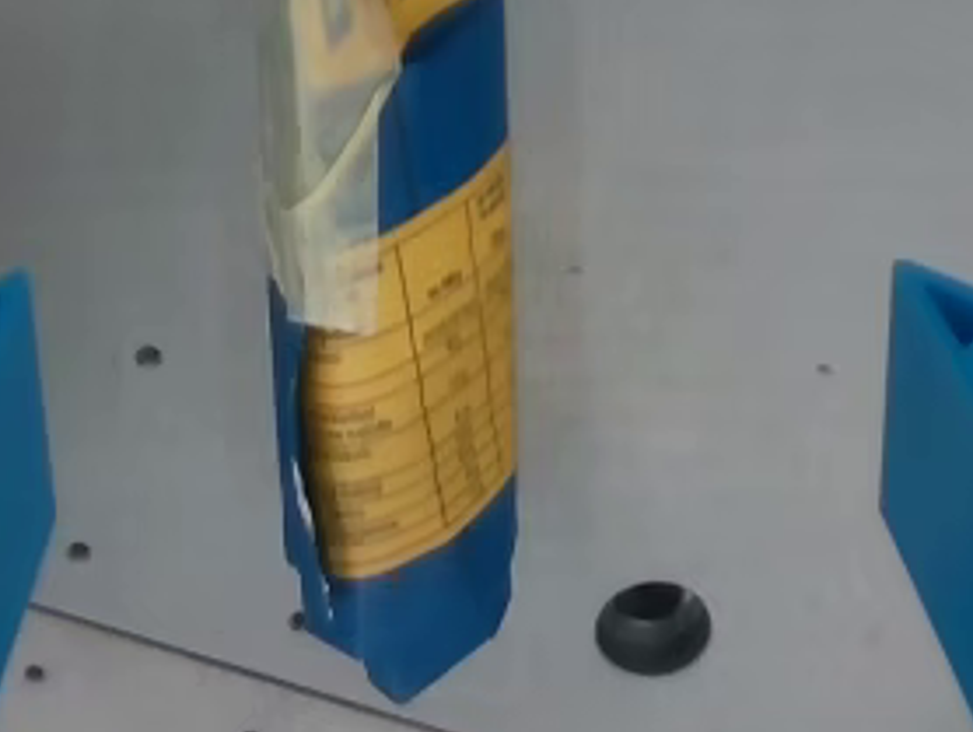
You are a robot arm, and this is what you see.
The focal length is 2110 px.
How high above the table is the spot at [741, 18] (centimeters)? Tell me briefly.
It's 0.0 cm up.
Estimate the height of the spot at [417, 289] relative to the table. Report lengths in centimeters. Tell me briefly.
Its height is 3.0 cm.
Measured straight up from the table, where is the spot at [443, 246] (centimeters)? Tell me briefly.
It's 2.7 cm up.
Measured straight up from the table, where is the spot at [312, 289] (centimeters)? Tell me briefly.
It's 3.7 cm up.
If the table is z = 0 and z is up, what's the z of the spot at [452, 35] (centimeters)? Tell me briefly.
Its height is 1.9 cm.
